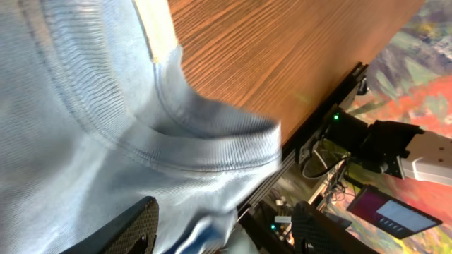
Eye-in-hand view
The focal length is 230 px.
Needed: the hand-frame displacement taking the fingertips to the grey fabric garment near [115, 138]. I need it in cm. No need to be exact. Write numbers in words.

left by seven centimetres, up by zero centimetres, forward by five centimetres

